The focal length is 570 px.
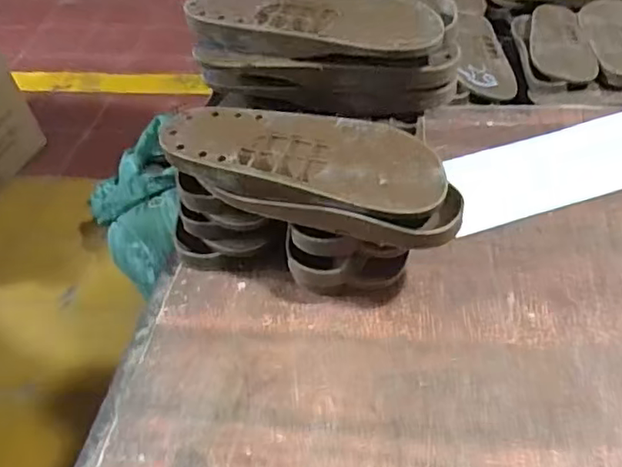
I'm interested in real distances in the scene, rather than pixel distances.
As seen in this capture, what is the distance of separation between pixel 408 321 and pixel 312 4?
11.55 inches

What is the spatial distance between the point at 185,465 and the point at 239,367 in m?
0.082

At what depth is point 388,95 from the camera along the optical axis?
0.507m

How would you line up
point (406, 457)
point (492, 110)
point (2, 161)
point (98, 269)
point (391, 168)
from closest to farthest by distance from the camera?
point (406, 457) → point (391, 168) → point (492, 110) → point (98, 269) → point (2, 161)

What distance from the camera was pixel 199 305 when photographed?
1.638 ft

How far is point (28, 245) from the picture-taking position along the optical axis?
54.54 inches

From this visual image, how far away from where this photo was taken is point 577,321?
0.445m

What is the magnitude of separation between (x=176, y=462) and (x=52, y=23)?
2139 millimetres

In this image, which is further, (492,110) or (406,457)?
(492,110)

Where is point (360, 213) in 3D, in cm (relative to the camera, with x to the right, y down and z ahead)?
(3.6, -1.3, 41.0)

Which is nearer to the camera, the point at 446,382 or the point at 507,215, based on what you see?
the point at 446,382

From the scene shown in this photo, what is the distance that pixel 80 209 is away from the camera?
145.2cm

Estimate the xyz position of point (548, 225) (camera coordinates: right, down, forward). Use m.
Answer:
(0.220, -0.007, 0.517)

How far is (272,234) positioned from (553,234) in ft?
0.833

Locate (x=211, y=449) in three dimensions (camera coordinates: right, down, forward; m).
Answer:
(-0.070, 0.154, 0.406)

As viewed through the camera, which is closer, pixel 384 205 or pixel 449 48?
pixel 384 205

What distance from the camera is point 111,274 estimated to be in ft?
4.163

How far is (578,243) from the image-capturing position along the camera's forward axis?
49.9 centimetres

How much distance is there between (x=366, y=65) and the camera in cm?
48.9

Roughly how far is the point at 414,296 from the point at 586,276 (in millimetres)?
147

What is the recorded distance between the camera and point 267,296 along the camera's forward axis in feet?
1.621

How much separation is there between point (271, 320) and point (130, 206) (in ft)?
2.562

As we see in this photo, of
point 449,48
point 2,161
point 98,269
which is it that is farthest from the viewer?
point 2,161
